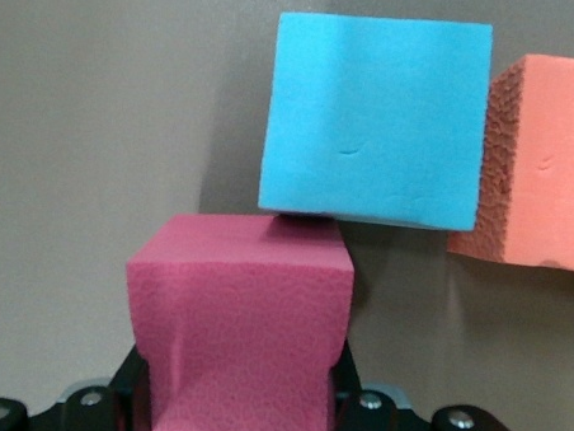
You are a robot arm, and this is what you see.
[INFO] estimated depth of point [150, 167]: 0.21 m
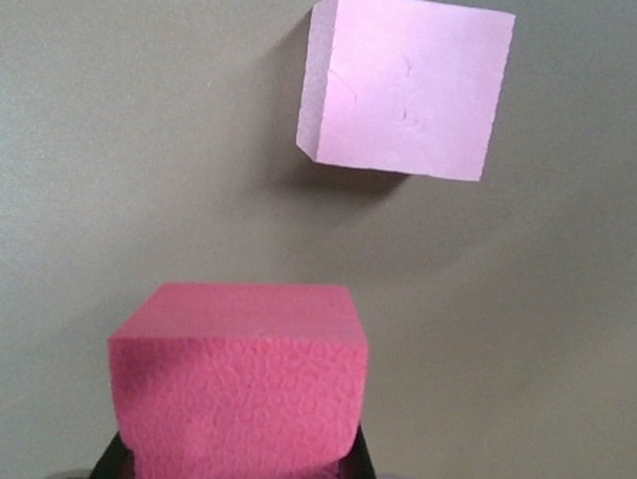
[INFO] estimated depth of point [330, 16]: 0.20 m
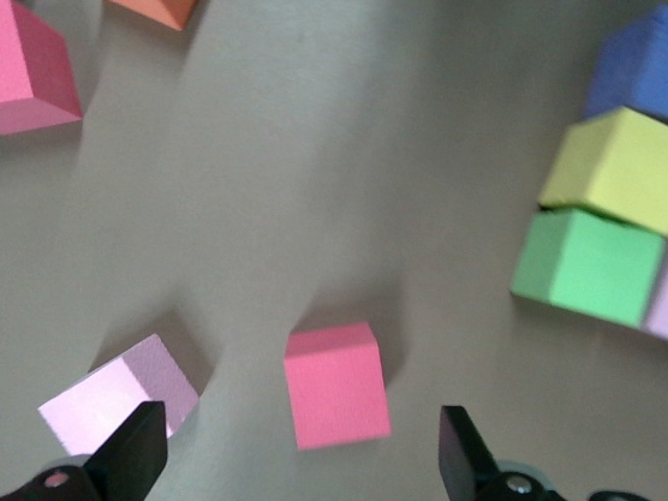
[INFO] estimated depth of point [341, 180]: 0.34 m
